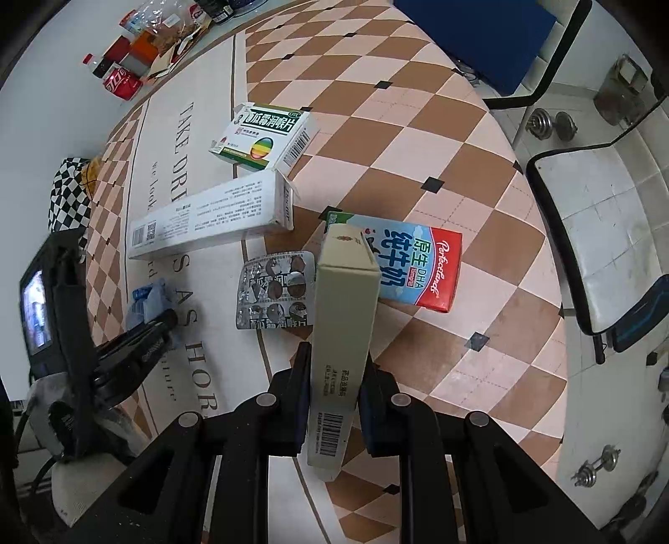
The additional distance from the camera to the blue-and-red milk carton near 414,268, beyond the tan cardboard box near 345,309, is 60 mm.
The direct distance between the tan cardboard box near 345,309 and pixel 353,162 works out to 143 mm.
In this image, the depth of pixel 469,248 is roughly 154 mm.
